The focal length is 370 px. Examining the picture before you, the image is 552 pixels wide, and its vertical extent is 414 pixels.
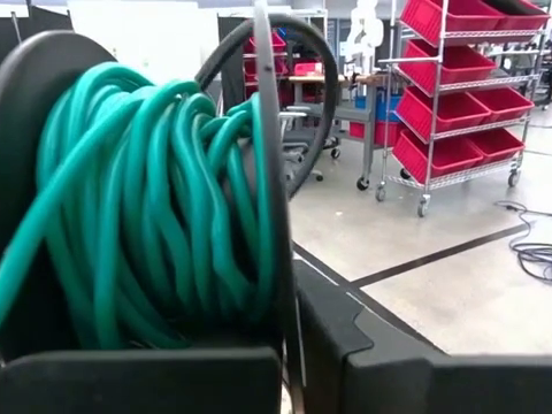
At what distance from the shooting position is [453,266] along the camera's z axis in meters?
2.182

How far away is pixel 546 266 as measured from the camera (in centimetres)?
214.9

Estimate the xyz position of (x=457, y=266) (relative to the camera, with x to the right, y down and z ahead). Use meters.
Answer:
(1.027, 0.338, 2.182)

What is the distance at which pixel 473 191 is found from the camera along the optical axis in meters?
3.296

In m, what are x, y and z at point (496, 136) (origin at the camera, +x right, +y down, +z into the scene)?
(1.828, -0.590, 3.211)

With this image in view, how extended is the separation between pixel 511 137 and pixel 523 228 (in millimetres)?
1005

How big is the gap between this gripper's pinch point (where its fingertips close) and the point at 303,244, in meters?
2.407

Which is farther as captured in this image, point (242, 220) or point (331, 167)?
point (331, 167)

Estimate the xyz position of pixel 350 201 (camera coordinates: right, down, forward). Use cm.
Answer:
(61.8, -4.3, 319.0)

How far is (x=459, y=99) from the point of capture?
2862mm

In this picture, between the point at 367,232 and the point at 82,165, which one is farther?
the point at 367,232

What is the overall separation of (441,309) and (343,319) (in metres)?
1.967

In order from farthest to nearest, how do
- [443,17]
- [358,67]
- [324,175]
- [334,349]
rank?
[324,175] → [358,67] → [443,17] → [334,349]

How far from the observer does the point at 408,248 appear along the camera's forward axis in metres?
2.388

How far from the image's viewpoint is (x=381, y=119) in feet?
10.580

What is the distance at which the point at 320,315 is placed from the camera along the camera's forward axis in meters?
0.072

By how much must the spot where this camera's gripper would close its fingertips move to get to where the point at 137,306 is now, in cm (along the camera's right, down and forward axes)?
(-3.4, 0.3, -2.9)

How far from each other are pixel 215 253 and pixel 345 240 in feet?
8.238

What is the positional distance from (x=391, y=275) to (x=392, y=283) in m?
0.081

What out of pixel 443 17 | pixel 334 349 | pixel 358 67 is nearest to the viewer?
pixel 334 349

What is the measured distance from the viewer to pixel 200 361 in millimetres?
34

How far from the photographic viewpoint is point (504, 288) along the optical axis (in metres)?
1.966

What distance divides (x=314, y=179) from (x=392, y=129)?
0.932m

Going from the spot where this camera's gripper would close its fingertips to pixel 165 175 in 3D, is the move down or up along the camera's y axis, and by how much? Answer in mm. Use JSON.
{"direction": "up", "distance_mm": 26}

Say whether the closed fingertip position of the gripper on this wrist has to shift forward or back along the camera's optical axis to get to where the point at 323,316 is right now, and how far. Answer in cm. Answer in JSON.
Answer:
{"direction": "back", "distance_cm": 3.8}

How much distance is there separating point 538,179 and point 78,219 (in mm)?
4154

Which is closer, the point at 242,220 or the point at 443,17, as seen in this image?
the point at 242,220
